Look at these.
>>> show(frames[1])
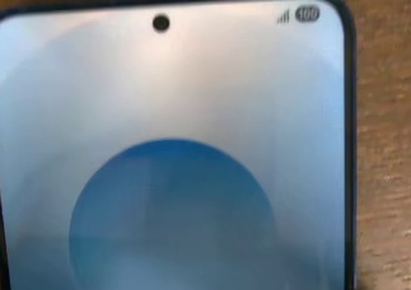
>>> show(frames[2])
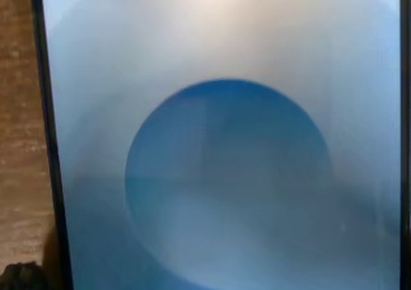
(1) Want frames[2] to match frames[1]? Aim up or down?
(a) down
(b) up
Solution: b
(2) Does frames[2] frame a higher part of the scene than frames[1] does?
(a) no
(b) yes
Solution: a
